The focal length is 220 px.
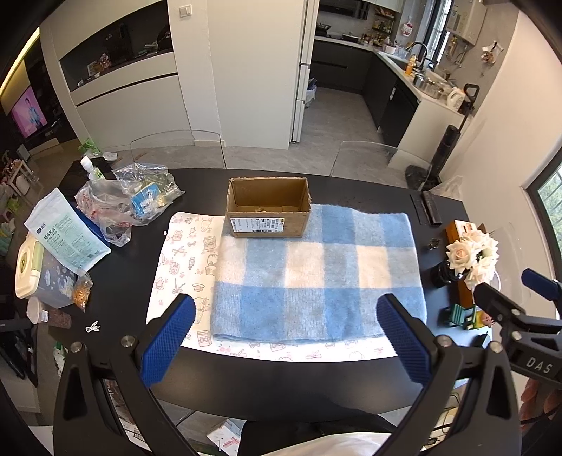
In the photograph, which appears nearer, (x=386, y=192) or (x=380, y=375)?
(x=380, y=375)

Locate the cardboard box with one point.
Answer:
(268, 206)

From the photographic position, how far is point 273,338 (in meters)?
0.450

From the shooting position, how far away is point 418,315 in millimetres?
482

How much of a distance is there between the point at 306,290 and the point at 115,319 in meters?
0.569

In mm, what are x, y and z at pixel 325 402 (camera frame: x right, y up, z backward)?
(99, -417, -401)

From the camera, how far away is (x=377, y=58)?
69.84 inches

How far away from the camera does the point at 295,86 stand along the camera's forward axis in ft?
4.205

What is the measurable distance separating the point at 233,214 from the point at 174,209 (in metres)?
0.299

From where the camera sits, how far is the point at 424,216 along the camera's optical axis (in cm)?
68.3

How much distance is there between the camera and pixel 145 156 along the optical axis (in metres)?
1.768

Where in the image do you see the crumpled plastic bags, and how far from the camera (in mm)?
(123,201), 590 mm

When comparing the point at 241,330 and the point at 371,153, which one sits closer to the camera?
the point at 241,330

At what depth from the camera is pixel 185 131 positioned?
164.5 centimetres

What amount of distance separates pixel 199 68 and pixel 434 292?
6.023 feet

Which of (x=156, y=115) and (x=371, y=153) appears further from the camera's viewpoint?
(x=156, y=115)

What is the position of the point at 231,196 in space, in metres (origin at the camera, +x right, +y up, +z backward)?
(-0.131, 0.088, -0.510)

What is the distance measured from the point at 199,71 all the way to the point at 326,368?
1.796 m

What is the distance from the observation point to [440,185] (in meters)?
1.421
